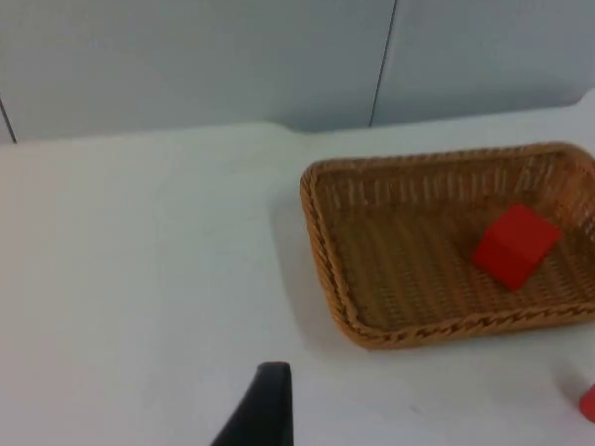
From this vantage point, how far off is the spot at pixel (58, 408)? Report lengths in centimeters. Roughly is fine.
46cm

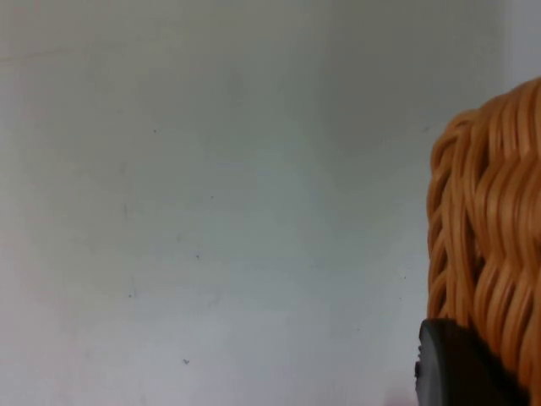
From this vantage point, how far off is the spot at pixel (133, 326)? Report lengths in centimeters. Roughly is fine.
28cm

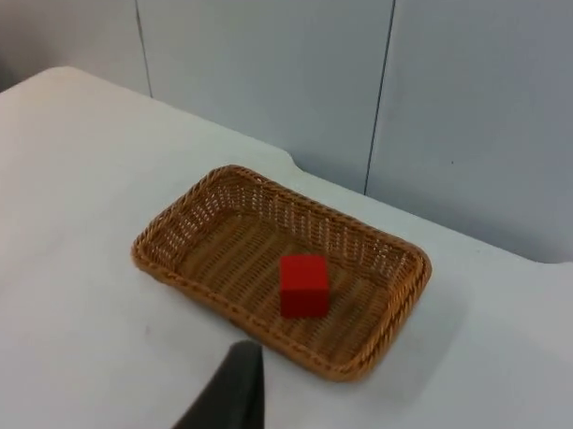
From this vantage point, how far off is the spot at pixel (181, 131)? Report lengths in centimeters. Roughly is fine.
89cm

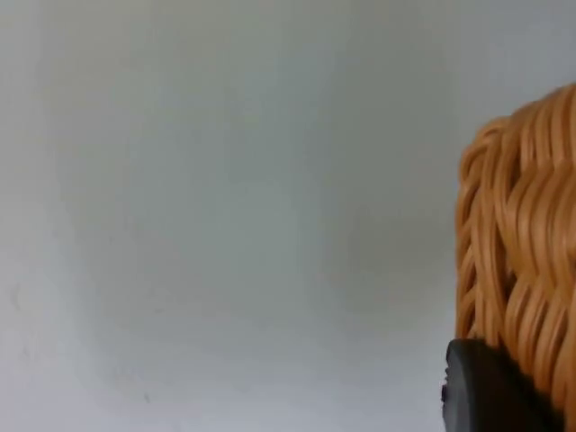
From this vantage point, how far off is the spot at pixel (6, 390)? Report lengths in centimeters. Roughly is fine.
21cm

